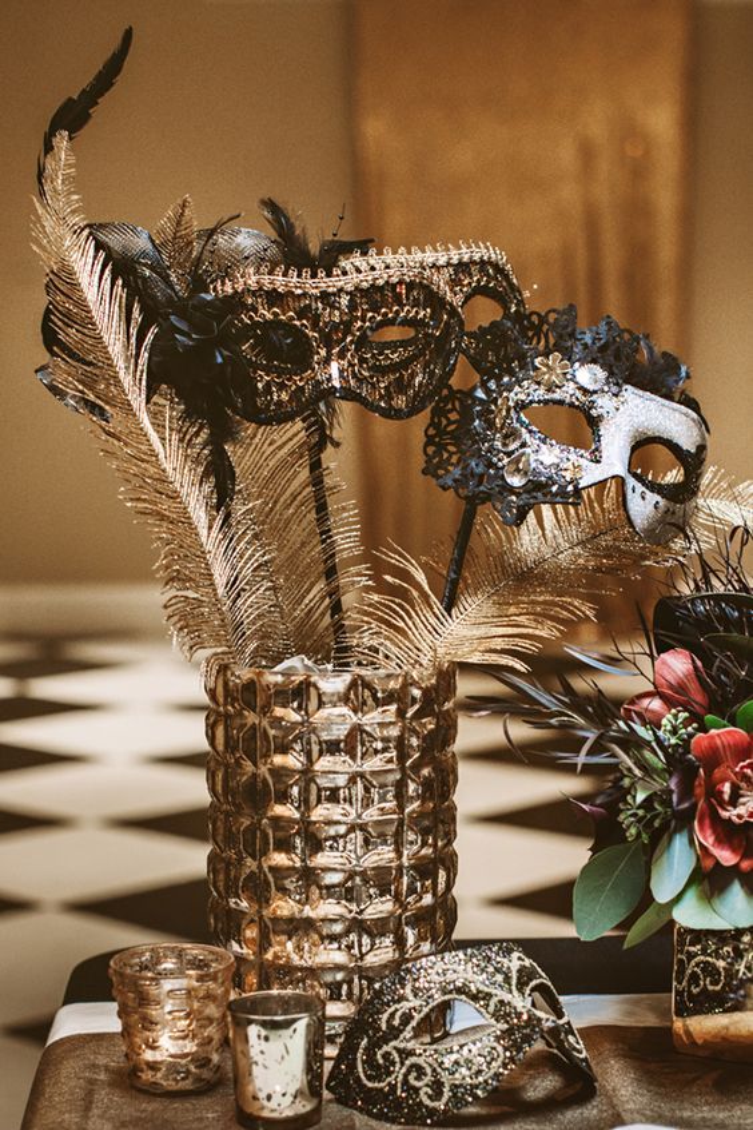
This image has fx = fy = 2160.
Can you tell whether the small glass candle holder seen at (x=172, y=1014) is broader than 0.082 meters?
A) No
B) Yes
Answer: A
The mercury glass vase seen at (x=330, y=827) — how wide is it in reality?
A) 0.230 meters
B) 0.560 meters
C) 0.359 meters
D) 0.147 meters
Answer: D
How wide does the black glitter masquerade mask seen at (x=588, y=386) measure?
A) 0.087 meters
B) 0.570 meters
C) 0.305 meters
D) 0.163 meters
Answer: D
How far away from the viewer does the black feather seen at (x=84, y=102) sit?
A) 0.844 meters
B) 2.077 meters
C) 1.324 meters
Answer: C
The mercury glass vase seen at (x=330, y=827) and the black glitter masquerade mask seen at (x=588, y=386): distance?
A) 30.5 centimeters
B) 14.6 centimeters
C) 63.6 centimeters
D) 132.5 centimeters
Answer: A
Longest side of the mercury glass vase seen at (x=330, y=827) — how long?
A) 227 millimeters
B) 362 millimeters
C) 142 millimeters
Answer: A
